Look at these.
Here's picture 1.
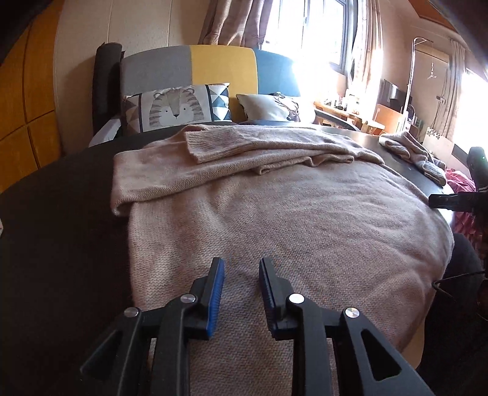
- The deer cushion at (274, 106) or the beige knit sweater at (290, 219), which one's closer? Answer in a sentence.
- Of the beige knit sweater at (290, 219) and the deer cushion at (274, 106), the camera is closer to the beige knit sweater.
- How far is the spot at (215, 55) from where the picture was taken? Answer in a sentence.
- Judging by eye, the spot at (215, 55) is 737 millimetres from the camera.
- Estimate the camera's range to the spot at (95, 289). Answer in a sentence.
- The z-distance from the camera to the spot at (95, 289) is 111 millimetres.
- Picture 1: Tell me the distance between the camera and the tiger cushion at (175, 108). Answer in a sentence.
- Measured from the camera, the tiger cushion at (175, 108) is 704 millimetres away.
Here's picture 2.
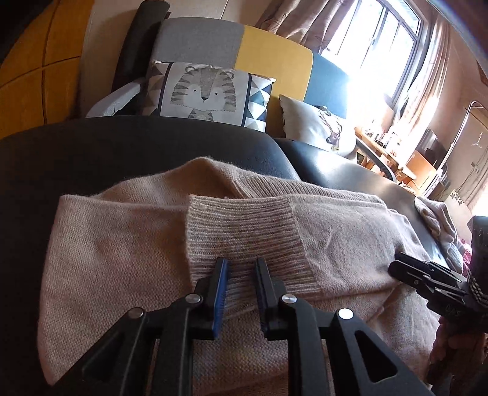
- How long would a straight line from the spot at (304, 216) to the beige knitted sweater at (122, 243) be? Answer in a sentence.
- A straight line from the spot at (304, 216) to the beige knitted sweater at (122, 243) would be 143 millimetres long.
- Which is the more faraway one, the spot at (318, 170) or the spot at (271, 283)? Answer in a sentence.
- Out of the spot at (318, 170) and the spot at (271, 283), the one further from the camera is the spot at (318, 170).
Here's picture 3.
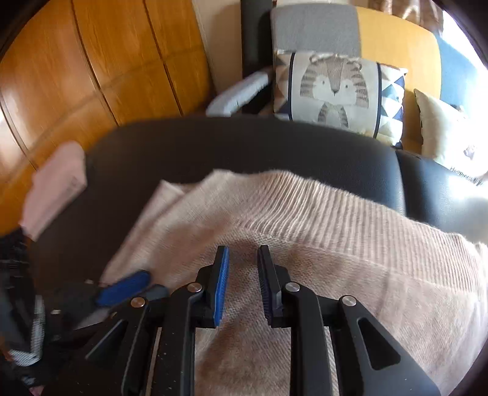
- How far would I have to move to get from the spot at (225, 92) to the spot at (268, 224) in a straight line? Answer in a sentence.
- distance from the spot at (225, 92) to the spot at (268, 224) is roughly 521 millimetres
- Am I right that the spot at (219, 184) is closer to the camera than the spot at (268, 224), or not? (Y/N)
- N
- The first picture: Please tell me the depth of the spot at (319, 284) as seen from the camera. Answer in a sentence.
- The z-distance from the camera to the spot at (319, 284) is 116 millimetres.
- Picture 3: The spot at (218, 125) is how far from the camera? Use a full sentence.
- The distance between the camera and the spot at (218, 125) comes out to 331 millimetres.
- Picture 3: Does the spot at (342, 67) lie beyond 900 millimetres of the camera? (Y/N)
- N
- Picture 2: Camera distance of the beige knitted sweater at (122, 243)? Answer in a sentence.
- Seen from the camera, the beige knitted sweater at (122, 243) lies at a depth of 111 millimetres.
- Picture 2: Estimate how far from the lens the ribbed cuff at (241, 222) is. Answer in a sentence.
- The ribbed cuff at (241, 222) is at a depth of 134 millimetres.
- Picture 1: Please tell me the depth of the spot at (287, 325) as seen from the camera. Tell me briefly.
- The spot at (287, 325) is at a depth of 65 millimetres.
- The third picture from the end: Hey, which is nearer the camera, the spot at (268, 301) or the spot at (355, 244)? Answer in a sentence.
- Depth-wise, of the spot at (268, 301) and the spot at (355, 244), the nearer is the spot at (268, 301).
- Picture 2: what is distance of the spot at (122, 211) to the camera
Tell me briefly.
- The depth of the spot at (122, 211) is 127 millimetres.
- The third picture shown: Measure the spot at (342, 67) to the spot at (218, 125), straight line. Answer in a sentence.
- The spot at (342, 67) and the spot at (218, 125) sit about 511 millimetres from each other.
